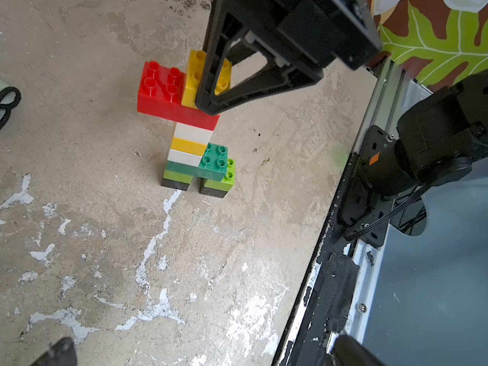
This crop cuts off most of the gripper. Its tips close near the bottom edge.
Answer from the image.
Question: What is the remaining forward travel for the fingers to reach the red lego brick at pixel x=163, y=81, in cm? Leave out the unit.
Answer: 15.6

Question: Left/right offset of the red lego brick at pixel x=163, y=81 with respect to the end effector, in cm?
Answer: 3.4 to the left

